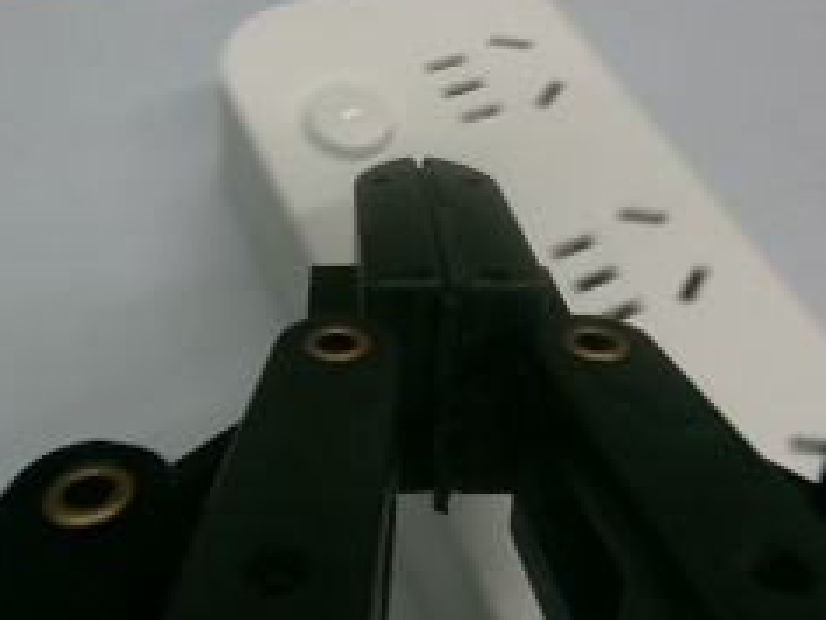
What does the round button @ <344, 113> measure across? approx. 15 millimeters
